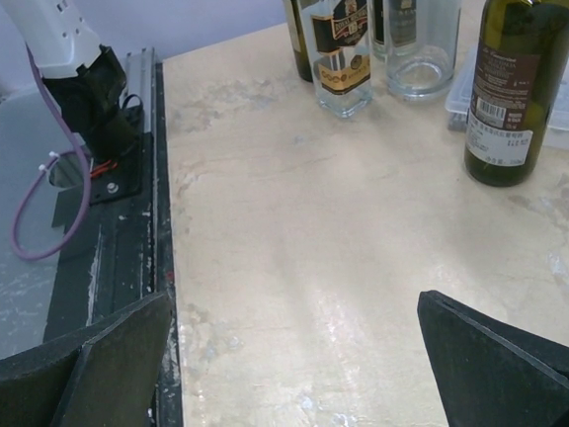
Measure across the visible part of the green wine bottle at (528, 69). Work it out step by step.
Physical size ~ 7.2 cm
Opposite edges: (477, 54), (560, 79)
Apparent size = sqrt((560 - 477)**2 + (79 - 54)**2) = 87 px
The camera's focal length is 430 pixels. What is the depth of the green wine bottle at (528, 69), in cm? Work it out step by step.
Distance = focal length * physical size / apparent size = 430 * 7.2 / 87 = 35.6 cm
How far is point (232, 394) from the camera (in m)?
0.37
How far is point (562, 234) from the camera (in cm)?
41.0
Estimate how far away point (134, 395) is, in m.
0.11
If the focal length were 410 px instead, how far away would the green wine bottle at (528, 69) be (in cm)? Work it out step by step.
Distance = focal length * physical size / apparent size = 410 * 7.2 / 87 = 33.9 cm
